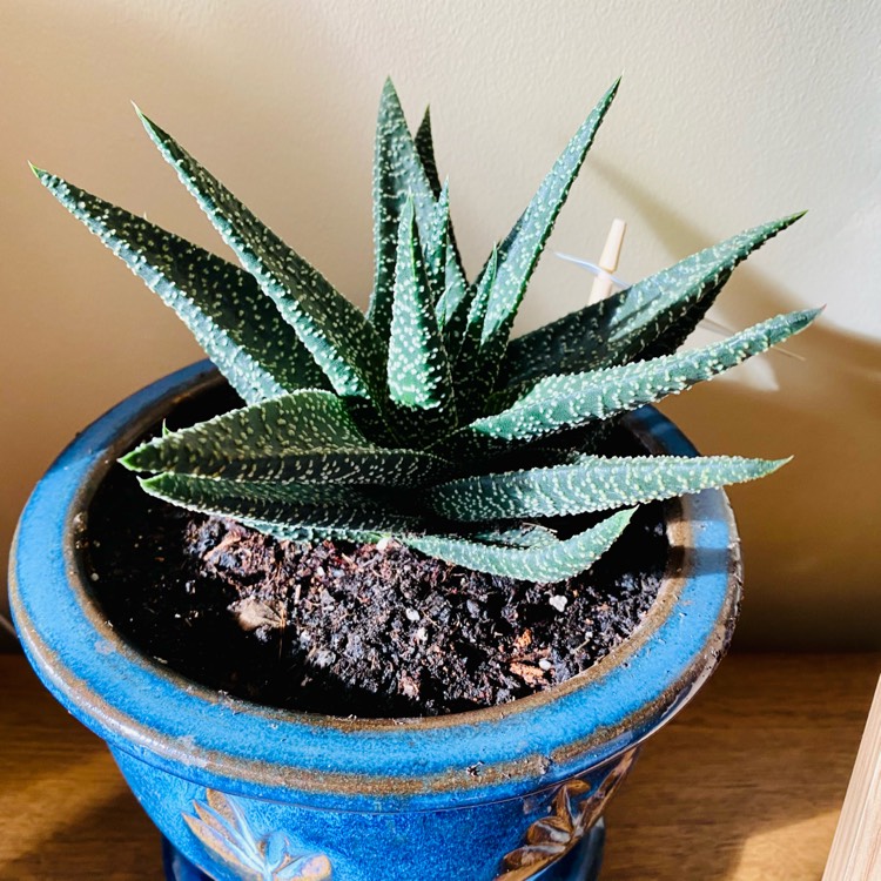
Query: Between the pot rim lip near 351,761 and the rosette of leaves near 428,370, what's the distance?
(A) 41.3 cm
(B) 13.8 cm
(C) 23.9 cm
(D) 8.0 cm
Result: (D) 8.0 cm
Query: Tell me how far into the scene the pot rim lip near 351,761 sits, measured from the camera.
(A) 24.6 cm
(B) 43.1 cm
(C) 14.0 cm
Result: (A) 24.6 cm
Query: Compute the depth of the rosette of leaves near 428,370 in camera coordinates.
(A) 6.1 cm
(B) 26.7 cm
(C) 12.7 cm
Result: (B) 26.7 cm
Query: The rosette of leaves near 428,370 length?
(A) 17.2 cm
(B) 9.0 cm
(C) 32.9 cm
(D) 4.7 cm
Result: (A) 17.2 cm
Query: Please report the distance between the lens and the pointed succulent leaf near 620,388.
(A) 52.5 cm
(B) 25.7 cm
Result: (B) 25.7 cm
